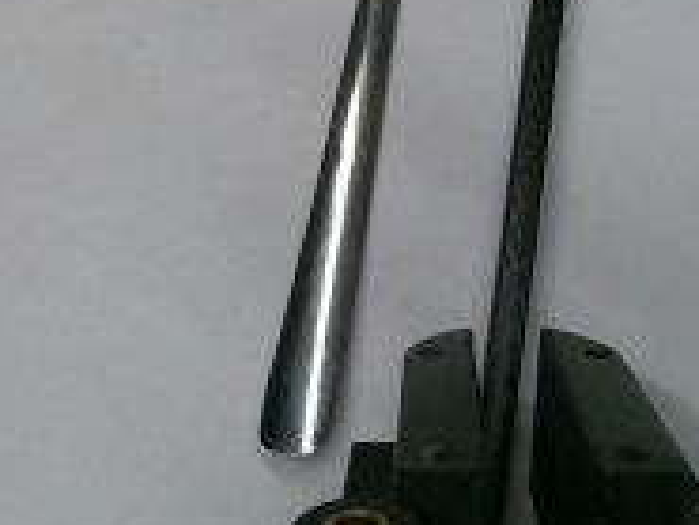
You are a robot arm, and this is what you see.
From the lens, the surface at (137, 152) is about 13.4 centimeters away.
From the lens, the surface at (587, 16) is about 13.9 centimeters away.
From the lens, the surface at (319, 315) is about 11.8 centimeters away.
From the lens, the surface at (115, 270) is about 12.5 centimeters away.
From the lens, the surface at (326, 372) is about 11.4 centimeters away.
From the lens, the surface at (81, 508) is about 10.9 centimeters away.
